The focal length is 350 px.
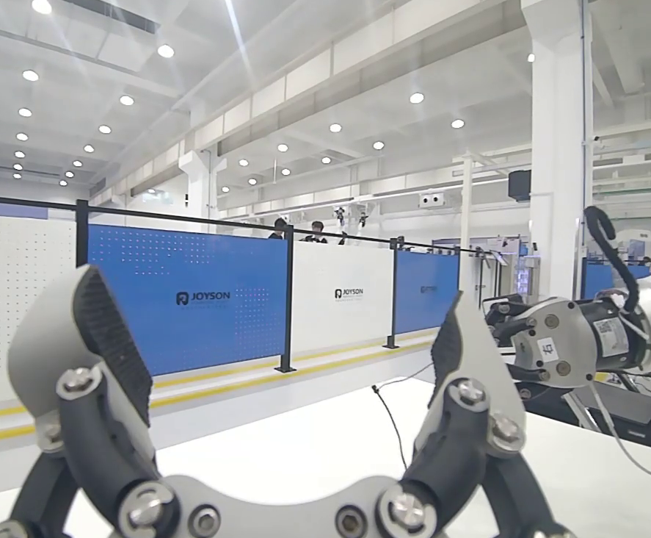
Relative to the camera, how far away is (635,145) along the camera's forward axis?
5176mm

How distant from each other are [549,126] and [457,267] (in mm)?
1690

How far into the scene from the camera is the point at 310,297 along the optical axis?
9.271 feet

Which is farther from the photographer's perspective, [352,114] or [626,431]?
[352,114]

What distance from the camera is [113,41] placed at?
15.487 feet

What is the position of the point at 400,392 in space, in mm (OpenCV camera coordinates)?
(178, 293, 859)

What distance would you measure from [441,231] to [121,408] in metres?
7.109

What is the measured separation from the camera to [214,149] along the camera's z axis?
6729 millimetres

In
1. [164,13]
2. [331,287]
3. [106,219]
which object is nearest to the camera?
[106,219]

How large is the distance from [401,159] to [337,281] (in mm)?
4921

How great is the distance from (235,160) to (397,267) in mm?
4877

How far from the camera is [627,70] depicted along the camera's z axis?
202.48 inches

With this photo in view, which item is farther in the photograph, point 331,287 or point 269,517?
point 331,287

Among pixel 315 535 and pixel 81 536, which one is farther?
pixel 81 536

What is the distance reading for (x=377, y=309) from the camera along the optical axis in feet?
11.286

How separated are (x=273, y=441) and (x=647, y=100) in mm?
7411

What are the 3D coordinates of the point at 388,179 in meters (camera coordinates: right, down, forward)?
(1.253, -1.786, 7.294)

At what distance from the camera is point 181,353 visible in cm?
204.4

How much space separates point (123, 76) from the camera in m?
5.254

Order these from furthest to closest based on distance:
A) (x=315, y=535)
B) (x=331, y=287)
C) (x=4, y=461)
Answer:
(x=331, y=287)
(x=4, y=461)
(x=315, y=535)

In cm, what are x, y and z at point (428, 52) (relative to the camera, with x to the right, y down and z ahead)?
(147.9, -311.1, 523.5)

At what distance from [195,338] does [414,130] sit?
6013 mm

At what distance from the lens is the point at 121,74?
17.019ft
